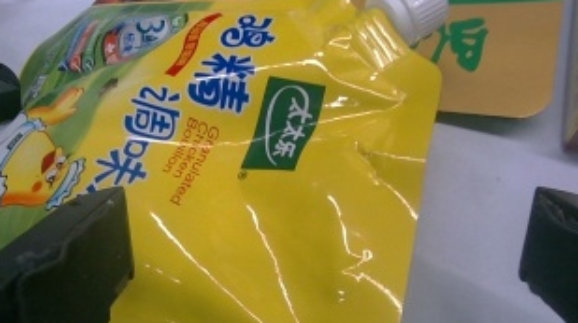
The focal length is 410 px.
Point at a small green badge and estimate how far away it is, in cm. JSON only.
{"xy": [285, 122], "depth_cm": 13.3}
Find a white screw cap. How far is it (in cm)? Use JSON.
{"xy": [412, 2], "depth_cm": 14.9}
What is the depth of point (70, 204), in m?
0.080
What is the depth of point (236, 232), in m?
0.121
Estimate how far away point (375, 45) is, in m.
0.141
